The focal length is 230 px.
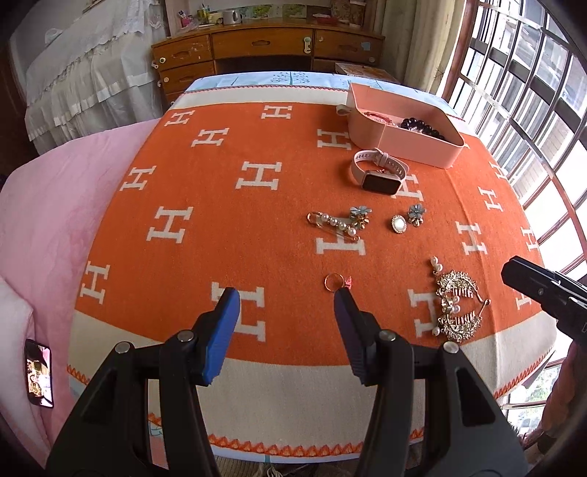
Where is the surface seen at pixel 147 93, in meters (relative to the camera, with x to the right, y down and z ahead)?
(-0.813, -0.796, 0.935)

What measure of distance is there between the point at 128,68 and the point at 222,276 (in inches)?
52.05

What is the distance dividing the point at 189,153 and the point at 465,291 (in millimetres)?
372

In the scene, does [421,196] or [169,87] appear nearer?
[421,196]

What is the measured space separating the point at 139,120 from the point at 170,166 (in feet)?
3.889

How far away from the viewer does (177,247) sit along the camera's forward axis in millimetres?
201

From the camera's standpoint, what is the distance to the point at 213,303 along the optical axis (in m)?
0.174

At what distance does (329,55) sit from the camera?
0.842m

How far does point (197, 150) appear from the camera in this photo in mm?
276

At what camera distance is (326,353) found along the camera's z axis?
154 millimetres

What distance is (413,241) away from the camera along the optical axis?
204 mm

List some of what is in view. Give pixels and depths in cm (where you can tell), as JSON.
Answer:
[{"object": "pink watch", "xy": [378, 173]}, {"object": "brooches", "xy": [341, 222], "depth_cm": 20.9}, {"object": "small ring", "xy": [336, 283]}, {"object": "pink tray", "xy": [422, 147], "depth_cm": 24.6}]

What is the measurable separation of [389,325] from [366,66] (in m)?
1.067

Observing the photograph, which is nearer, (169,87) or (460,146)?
(460,146)

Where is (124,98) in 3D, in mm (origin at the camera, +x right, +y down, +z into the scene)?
(-925, -752, 861)

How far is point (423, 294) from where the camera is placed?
175 mm

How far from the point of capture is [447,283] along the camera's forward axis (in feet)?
0.574

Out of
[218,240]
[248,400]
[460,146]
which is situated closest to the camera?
[248,400]
